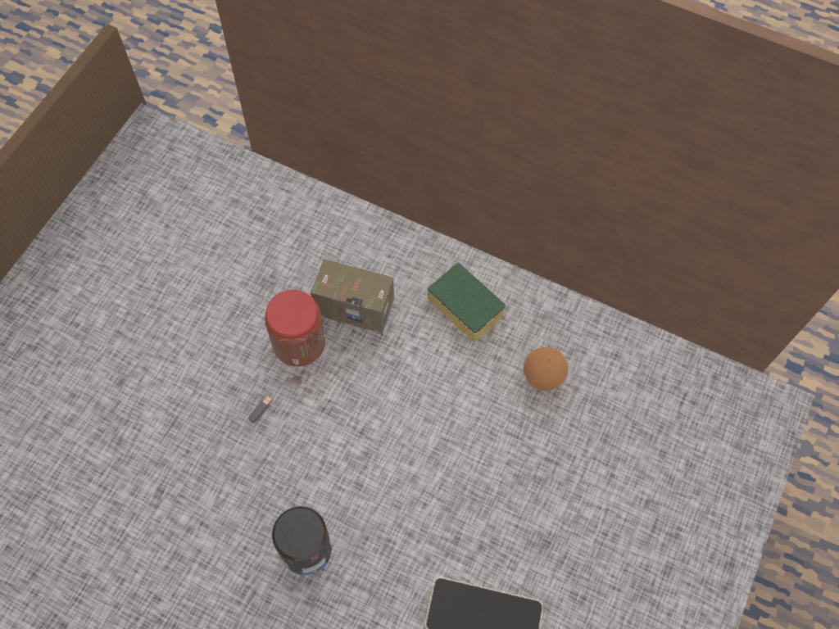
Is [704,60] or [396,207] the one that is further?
[396,207]

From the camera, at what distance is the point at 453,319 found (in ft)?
4.955

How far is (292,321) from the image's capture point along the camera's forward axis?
1.393 meters

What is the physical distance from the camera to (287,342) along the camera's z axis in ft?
4.591

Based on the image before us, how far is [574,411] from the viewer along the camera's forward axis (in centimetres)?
146.2

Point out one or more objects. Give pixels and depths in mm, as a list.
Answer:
- box [353, 296]: 1454 mm
- plug [260, 409]: 1442 mm

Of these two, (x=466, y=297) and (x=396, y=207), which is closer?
(x=466, y=297)

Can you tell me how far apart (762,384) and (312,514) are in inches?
29.07

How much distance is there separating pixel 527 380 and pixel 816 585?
106.7 cm

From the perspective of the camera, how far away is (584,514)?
1392 mm

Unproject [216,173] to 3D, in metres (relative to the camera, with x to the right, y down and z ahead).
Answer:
(-0.355, -0.247, 1.643)

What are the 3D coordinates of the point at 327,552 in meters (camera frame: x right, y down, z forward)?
(-0.129, 0.333, 1.312)

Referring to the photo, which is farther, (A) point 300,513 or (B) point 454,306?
(B) point 454,306

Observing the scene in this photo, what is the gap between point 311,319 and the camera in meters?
1.395

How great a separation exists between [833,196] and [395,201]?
97.8cm

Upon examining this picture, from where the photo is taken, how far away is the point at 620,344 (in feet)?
4.964

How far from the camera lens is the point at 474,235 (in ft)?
6.983

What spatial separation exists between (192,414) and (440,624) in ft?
1.607
